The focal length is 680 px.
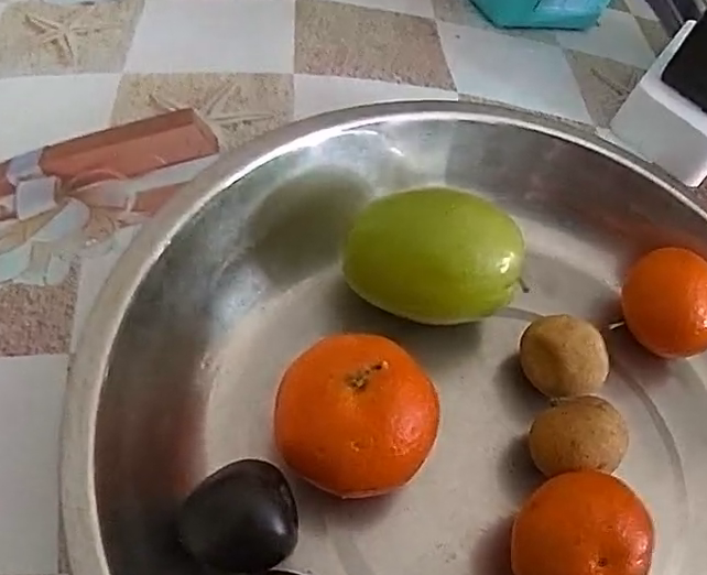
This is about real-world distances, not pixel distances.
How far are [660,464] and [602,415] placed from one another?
0.043 metres

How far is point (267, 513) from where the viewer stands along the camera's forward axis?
0.141m

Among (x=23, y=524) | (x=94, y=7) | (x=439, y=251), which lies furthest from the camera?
(x=94, y=7)

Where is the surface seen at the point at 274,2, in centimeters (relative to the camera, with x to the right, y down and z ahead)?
(-3.9, -13.1, 29.0)

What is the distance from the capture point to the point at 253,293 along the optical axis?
0.633ft

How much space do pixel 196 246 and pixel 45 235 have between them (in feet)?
0.203

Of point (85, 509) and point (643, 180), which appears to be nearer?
point (85, 509)

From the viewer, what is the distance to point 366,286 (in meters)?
0.188

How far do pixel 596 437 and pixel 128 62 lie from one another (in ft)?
0.721

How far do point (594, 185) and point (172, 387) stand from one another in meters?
0.153

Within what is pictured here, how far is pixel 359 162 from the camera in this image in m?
0.208

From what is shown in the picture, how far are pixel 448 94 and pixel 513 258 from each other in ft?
0.369

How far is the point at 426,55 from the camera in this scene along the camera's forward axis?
28.6 centimetres

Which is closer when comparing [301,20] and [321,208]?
[321,208]

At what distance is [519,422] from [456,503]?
3.3 cm

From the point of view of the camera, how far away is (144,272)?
0.160 m

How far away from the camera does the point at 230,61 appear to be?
0.259 m

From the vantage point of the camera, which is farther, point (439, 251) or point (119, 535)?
point (439, 251)

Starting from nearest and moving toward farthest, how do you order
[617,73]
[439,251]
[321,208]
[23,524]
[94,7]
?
[23,524], [439,251], [321,208], [94,7], [617,73]

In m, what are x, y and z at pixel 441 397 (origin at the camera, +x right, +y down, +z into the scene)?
(0.025, 0.031, 0.191)

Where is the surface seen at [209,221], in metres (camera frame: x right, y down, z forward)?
(-0.038, -0.018, 0.178)

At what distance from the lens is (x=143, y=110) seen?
236 millimetres

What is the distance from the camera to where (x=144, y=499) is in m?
0.144
